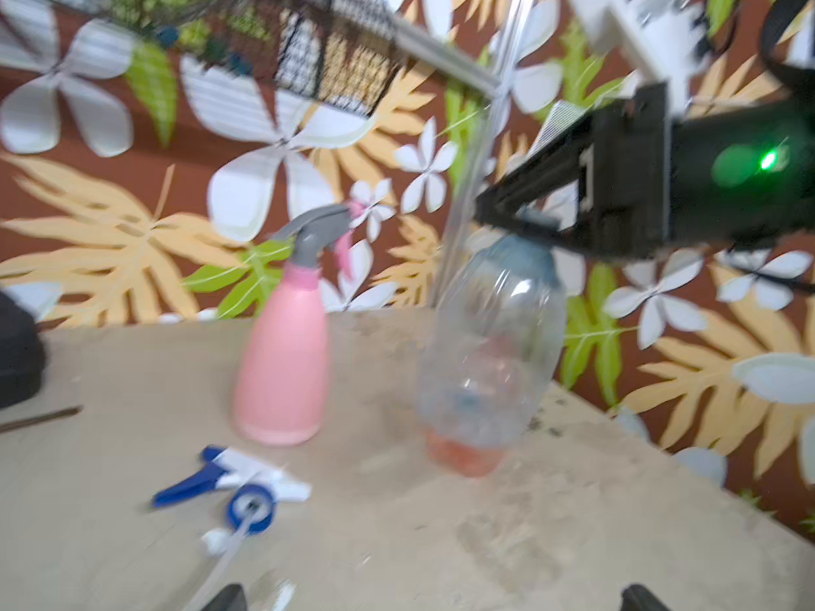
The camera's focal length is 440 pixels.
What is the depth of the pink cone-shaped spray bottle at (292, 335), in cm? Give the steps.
Actual span ≈ 19.8 cm
Opposite edges: (270, 444), (318, 208)
Span in pixels = sqrt((318 - 270)^2 + (444 - 208)^2) = 241 px
Depth = focal length * actual span / span in pixels = 440 * 19.8 / 241 = 36.1 cm
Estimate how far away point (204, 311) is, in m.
0.605
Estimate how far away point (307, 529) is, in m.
0.332
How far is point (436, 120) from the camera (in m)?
0.737
